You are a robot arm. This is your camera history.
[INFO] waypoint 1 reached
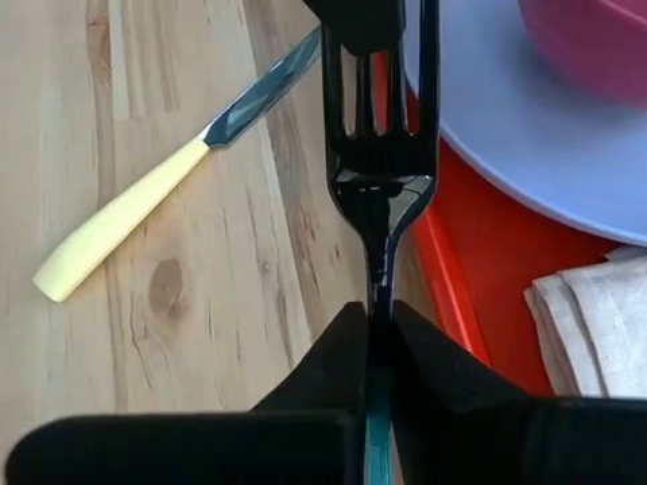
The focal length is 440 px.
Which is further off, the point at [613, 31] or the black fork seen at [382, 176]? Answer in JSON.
{"value": "point at [613, 31]"}
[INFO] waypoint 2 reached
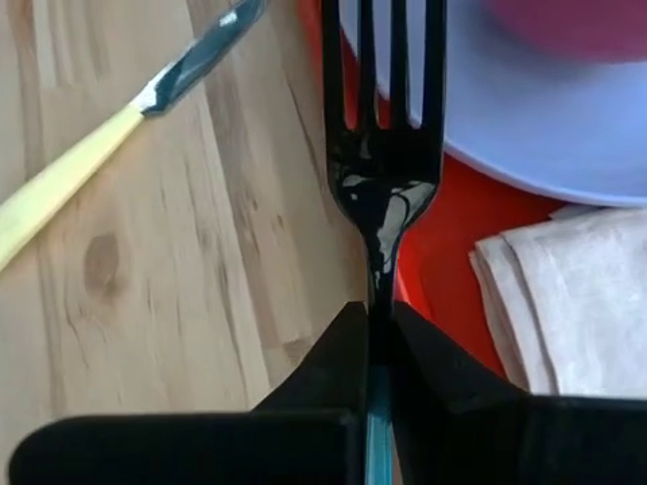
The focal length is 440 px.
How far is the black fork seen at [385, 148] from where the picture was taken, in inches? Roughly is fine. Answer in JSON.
{"value_in": 4}
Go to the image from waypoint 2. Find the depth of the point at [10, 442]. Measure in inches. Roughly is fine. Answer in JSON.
{"value_in": 7}
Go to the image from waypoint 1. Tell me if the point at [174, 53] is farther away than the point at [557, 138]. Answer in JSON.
{"value": true}
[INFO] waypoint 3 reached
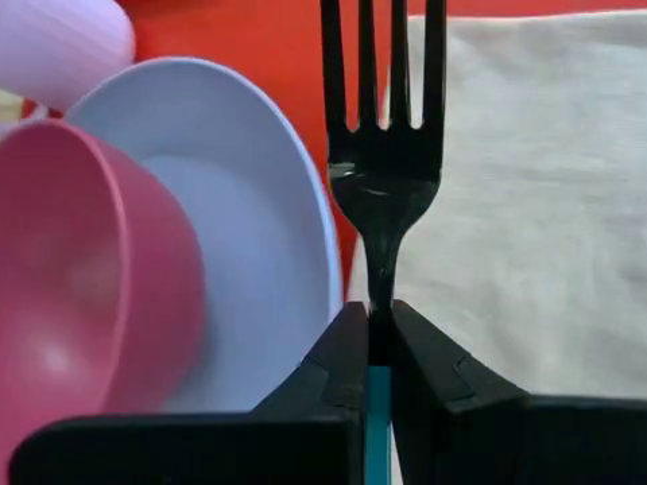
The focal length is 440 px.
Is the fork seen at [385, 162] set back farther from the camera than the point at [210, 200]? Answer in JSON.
{"value": false}
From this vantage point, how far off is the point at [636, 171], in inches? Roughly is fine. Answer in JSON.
{"value_in": 6}
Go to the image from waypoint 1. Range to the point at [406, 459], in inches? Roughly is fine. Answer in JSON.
{"value_in": 3}
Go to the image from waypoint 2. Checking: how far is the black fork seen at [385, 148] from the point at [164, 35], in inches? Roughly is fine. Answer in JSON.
{"value_in": 8}
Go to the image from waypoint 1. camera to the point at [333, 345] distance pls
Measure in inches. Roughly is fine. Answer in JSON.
{"value_in": 3}
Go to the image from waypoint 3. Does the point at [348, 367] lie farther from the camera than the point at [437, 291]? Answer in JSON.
{"value": false}
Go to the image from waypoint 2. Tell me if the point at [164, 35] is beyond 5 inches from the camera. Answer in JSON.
{"value": true}
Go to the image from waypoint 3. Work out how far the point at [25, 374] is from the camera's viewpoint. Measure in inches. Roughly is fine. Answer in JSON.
{"value_in": 9}
